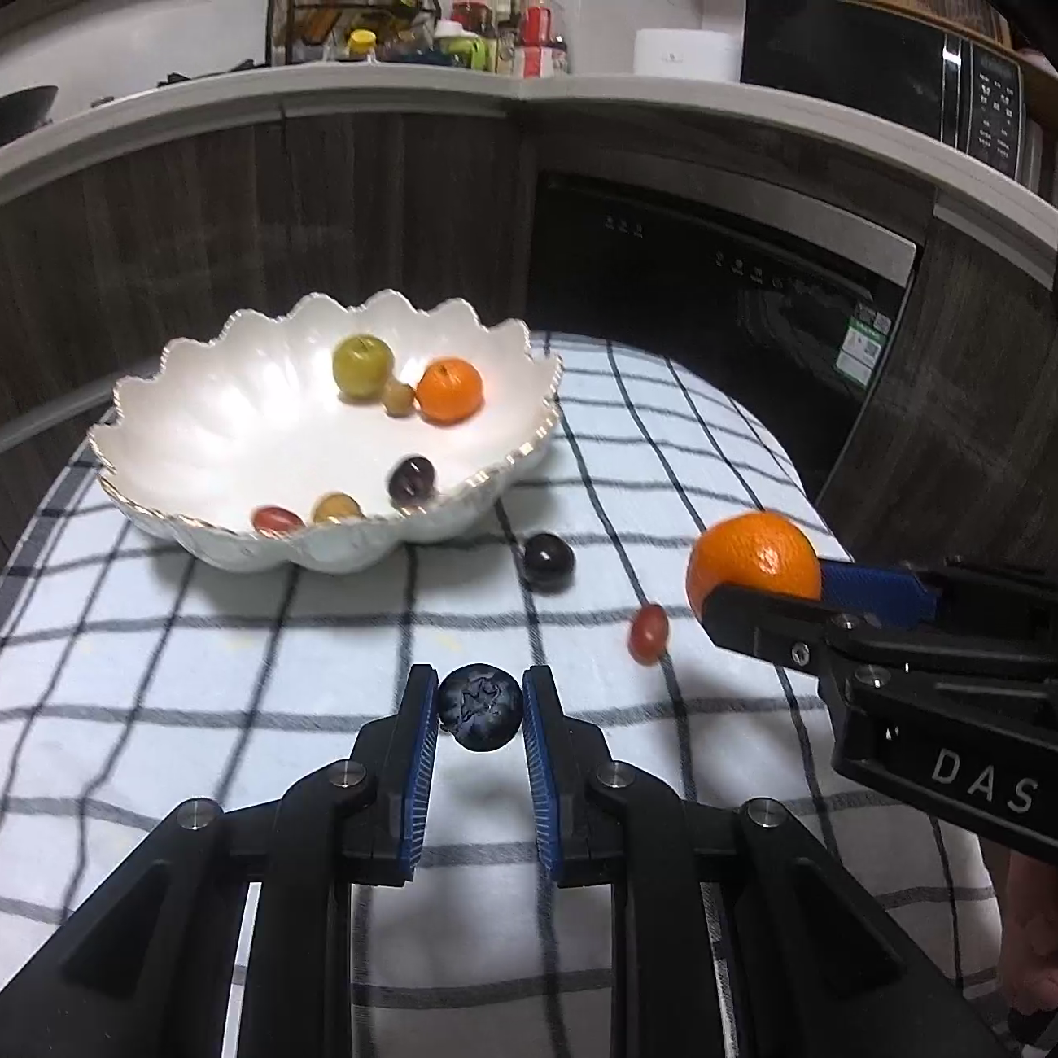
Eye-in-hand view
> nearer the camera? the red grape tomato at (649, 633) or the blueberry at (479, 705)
the blueberry
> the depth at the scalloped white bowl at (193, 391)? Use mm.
308 mm
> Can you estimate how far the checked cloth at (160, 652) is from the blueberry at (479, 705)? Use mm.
182 mm
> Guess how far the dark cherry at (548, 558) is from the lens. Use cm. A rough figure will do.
24 cm
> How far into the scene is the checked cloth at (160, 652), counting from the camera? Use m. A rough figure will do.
0.20 m
